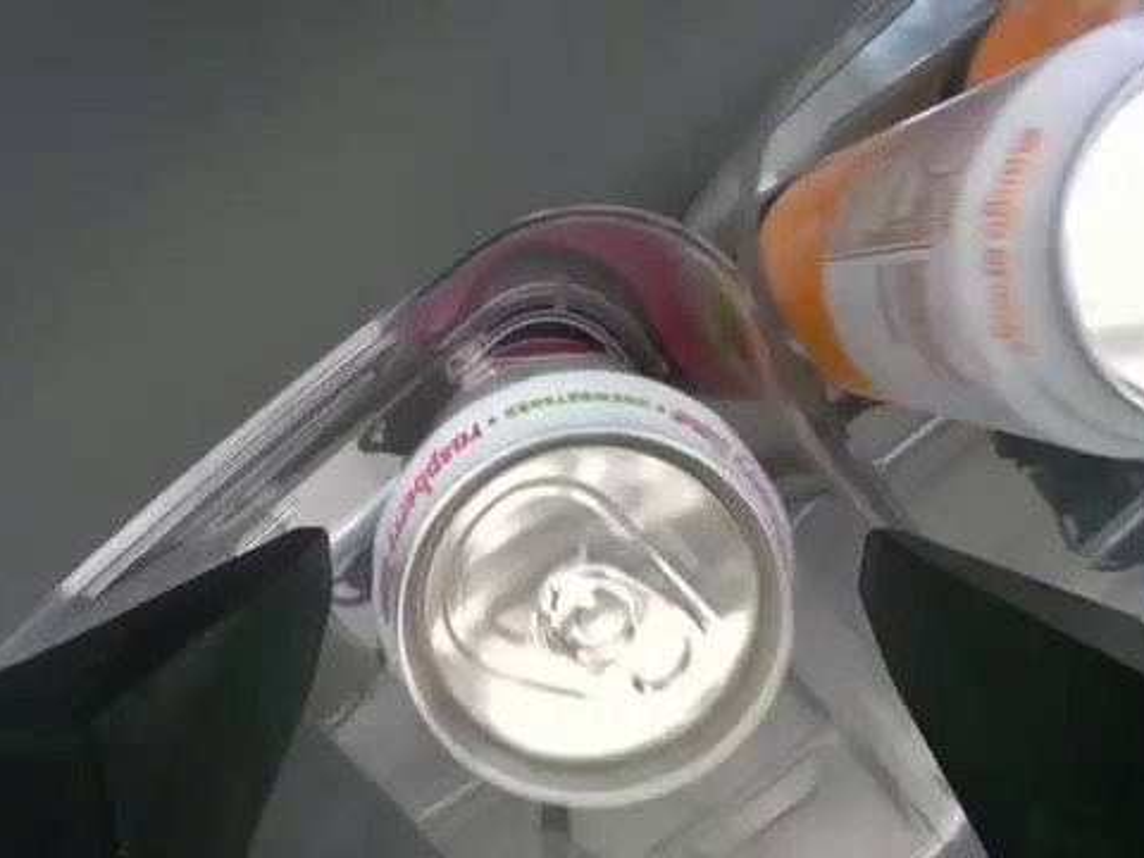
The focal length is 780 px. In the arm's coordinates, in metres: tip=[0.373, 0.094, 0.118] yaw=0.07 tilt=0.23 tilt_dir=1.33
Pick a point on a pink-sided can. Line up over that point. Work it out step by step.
Pink-sided can: pixel (589, 606)
Spot straight below the gripper: (607, 572)
Offset right in the picture ~ -0.004 m
Offset up in the picture ~ -0.001 m
Picture right, in the arm's axes = (cos(yaw), sin(yaw)) = (cos(0.07), sin(0.07)) = (0.998, 0.070)
Picture up, in the arm's axes = (-sin(yaw), cos(yaw)) = (-0.070, 0.998)
Move = offset right * picture right + offset up * picture up = -0.004 * (0.998, 0.070) + (-0.001) * (-0.070, 0.998) = (-0.004, -0.001) m
Goal = tip + move = (0.373, 0.094) + (-0.004, -0.001) = (0.369, 0.093) m
Distance to move = sqrt((-0.004)**2 + (-0.001)**2) = 0.004 m
Lined up to begin with (within 0.02 m)? 0.004 < 0.02, so yes
